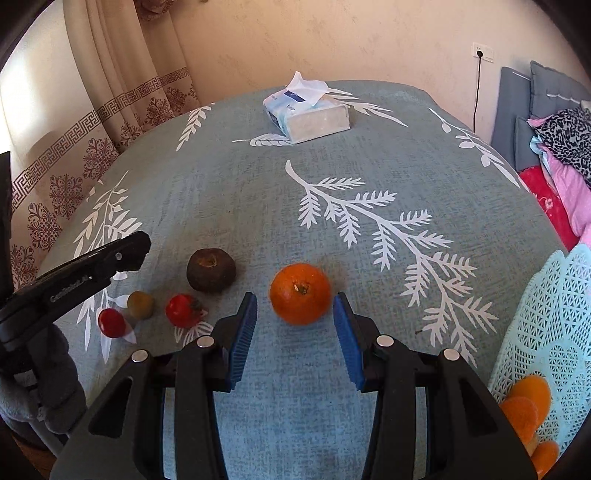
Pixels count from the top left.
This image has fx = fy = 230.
Relative to the spot at (x=324, y=422), the spot at (x=398, y=289) is further back by 5 centimetres.
Of the spot at (x=316, y=411) and the spot at (x=327, y=309), the one farther from the camera is the spot at (x=327, y=309).
The estimated depth of the spot at (x=462, y=146) from the camera is 23 centimetres.
When the spot at (x=174, y=190) and the spot at (x=431, y=260) are compared by distance to the camera, the closer is the spot at (x=431, y=260).
The actual distance between the spot at (x=316, y=411) and the spot at (x=431, y=260) is close to 14 centimetres.
Straight-line distance, the spot at (x=398, y=289) to the spot at (x=324, y=422): 10 centimetres.
The spot at (x=327, y=309) and the spot at (x=174, y=190) sit about 26 centimetres from each other.
